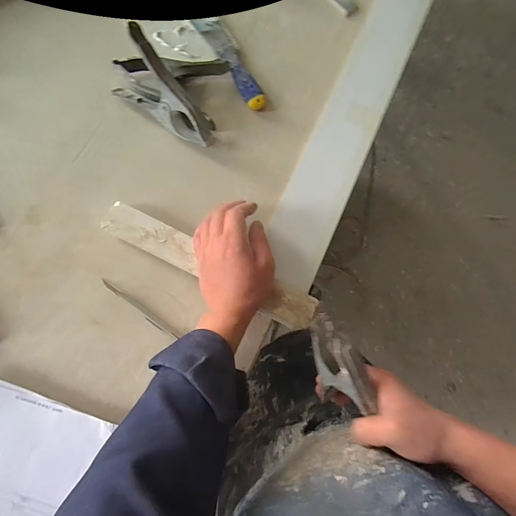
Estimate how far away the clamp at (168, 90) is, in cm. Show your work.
Edge pixels: (126, 28), (213, 143)
Physical span ~ 19.7 cm
Apparent span = sqrt((213 - 126)**2 + (143 - 28)**2) = 144 px
Focal length ~ 300 px
Distance = focal length * physical span / apparent span = 300 * 19.7 / 144 = 41.0 cm
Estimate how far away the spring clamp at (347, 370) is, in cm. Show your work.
Edge pixels: (325, 313), (359, 414)
Physical span ~ 11.4 cm
Apparent span = sqrt((359 - 325)**2 + (414 - 313)**2) = 107 px
Distance = focal length * physical span / apparent span = 300 * 11.4 / 107 = 32.0 cm
